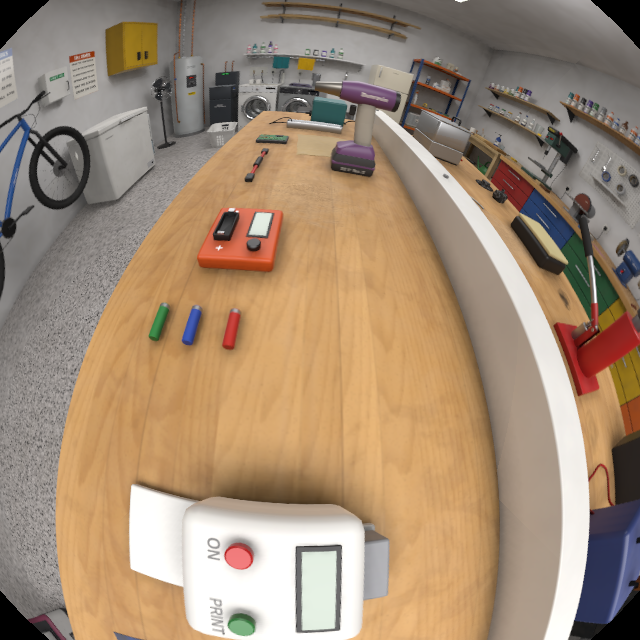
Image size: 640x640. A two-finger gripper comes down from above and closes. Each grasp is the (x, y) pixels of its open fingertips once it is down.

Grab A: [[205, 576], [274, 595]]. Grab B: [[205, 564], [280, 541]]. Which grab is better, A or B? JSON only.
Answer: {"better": "B", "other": "misses"}

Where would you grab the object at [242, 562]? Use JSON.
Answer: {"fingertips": [[214, 536], [269, 569]]}

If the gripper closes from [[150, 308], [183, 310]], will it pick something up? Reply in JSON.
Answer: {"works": true}

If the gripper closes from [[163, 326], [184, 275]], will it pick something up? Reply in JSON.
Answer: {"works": false, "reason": "finger_hits_object"}

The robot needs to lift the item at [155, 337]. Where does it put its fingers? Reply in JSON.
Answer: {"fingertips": [[149, 322], [173, 324]]}

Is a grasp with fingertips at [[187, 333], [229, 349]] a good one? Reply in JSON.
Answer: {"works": false, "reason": "blocked"}

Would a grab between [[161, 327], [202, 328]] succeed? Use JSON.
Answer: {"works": false, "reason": "blocked"}

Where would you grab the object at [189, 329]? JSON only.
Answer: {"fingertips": [[182, 325], [206, 329]]}

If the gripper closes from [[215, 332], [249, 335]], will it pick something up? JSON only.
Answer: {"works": true}

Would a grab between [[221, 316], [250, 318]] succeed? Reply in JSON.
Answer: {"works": true}

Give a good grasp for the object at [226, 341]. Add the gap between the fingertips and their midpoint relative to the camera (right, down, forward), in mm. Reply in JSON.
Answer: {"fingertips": [[218, 330], [247, 332]], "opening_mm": 35, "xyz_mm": [-100, 13, 279]}

